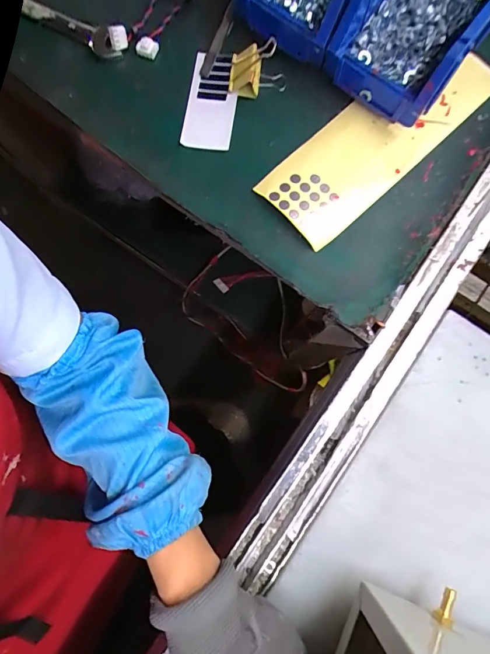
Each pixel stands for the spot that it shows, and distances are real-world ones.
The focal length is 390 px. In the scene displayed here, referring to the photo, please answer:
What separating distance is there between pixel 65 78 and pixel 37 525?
470 mm

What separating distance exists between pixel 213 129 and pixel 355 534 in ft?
1.220

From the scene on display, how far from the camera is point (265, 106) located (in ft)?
1.194

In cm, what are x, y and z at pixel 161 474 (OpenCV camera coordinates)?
(-6.5, 11.4, 30.1)

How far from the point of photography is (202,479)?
1.053ft

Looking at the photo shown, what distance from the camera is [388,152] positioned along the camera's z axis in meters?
0.366

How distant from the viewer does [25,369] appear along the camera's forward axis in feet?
0.936

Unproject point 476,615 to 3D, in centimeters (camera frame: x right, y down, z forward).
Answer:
(18.5, 23.0, 31.0)

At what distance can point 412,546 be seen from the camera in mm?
319

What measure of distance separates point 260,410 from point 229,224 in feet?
2.637

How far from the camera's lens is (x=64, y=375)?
0.304 metres

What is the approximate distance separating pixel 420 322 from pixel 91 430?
11.73 inches

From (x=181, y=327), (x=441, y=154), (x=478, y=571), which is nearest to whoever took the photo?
(x=478, y=571)

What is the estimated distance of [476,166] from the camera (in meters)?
0.358

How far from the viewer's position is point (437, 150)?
366 millimetres

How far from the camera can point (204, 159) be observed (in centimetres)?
35.6

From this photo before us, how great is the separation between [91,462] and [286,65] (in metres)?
0.391

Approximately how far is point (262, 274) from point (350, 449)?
1.554ft

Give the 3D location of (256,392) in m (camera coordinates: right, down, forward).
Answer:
(0.031, 0.178, 1.065)

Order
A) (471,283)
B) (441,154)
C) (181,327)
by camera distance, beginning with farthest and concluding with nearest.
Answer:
(181,327) > (471,283) > (441,154)

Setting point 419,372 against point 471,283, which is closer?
point 419,372

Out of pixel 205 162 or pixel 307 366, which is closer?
pixel 205 162

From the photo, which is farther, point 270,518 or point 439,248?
point 439,248
